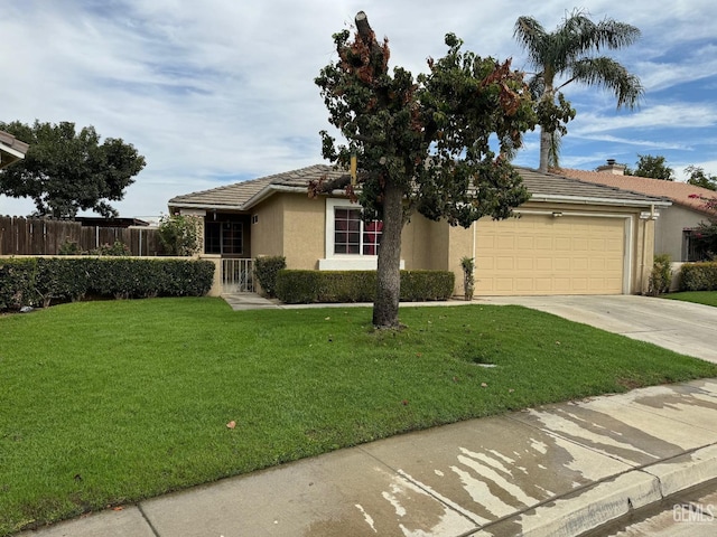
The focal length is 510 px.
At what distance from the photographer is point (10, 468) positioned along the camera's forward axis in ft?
11.4

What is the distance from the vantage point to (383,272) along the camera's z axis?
25.3ft

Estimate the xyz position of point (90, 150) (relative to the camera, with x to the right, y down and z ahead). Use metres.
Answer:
(-18.58, -8.18, 35.12)

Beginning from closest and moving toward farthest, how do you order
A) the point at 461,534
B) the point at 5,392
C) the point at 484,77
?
the point at 461,534 → the point at 5,392 → the point at 484,77

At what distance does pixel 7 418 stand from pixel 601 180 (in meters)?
27.7

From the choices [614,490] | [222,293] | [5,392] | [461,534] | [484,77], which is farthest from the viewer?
[222,293]

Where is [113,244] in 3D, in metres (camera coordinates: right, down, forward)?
(-8.50, -0.84, 17.61)

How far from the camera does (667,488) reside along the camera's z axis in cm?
397

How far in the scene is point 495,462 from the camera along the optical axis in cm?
411

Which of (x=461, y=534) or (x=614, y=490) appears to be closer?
(x=461, y=534)

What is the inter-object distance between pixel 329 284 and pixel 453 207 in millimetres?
4959

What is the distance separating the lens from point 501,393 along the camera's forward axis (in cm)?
570

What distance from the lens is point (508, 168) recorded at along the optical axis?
7828 mm

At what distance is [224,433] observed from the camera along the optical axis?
4.21m

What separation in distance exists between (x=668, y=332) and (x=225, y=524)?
32.5 ft

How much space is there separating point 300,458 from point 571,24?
22.8 m

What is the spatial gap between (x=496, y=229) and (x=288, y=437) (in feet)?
37.4

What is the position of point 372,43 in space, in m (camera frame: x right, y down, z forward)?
(0.20, -3.24, 7.28)

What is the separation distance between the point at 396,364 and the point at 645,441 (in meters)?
2.78

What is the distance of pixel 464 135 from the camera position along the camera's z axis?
7.29m

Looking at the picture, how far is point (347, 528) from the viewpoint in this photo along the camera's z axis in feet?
10.2

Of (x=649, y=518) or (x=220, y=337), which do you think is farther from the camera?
(x=220, y=337)

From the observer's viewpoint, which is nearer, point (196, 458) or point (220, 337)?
point (196, 458)
